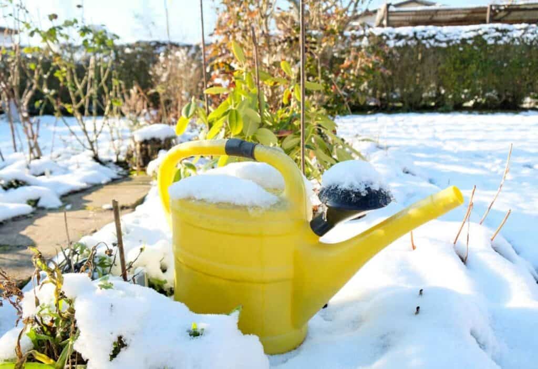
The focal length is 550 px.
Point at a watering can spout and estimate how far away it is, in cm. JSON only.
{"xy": [359, 250], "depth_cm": 104.8}
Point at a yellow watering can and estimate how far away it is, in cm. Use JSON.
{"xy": [272, 246], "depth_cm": 103.4}
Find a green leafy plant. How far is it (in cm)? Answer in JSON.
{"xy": [268, 119], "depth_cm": 200.7}
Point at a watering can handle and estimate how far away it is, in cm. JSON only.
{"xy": [241, 151], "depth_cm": 108.9}
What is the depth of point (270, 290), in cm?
105.9
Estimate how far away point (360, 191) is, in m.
1.035
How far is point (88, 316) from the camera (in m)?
0.869
